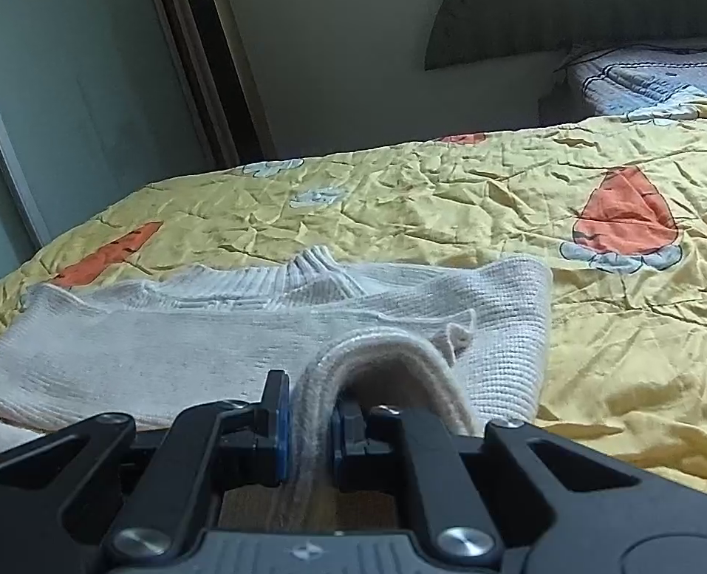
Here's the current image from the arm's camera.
how far away is point (454, 217) from point (651, 46)
1: 103 cm
2: 47 cm
1
how far away is point (331, 227) from the camera in this shot
1: 262 cm
2: 94 cm
3: 157 cm
4: 56 cm
4
How far back from the lens is point (235, 111)?
1: 143 cm
2: 231 cm
3: 89 cm
4: 372 cm
1
distance camera point (566, 4)
1: 124 cm
2: 72 cm
3: 42 cm
1
What's the camera's distance to point (454, 217)?
1: 28 cm
2: 52 cm
2
which is deeper point (281, 227) or point (12, 125)
1: point (281, 227)
2: point (12, 125)
2
